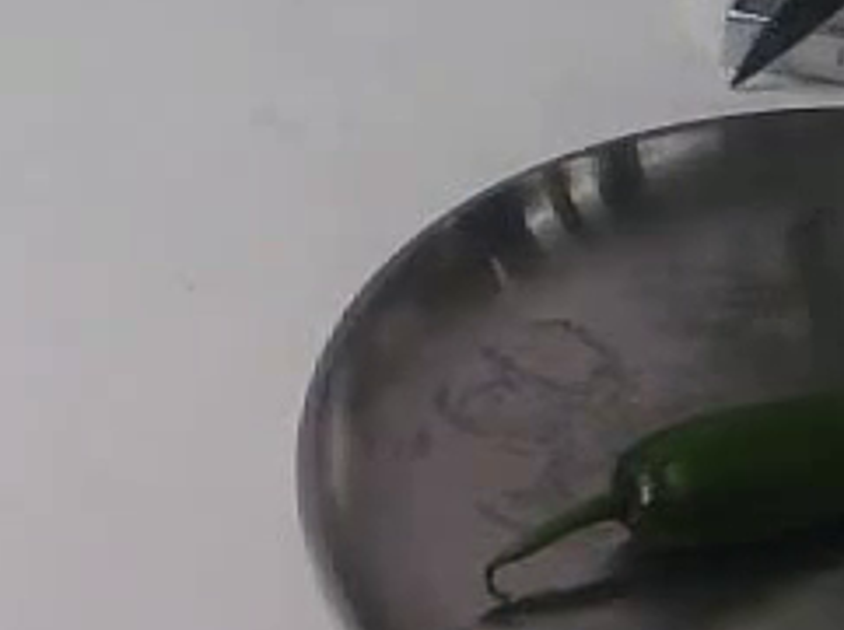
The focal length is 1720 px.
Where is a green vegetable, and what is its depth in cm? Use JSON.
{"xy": [817, 460], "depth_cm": 32.8}
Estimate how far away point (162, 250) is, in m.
0.443
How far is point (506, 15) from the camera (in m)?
0.538
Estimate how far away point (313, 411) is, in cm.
36.5
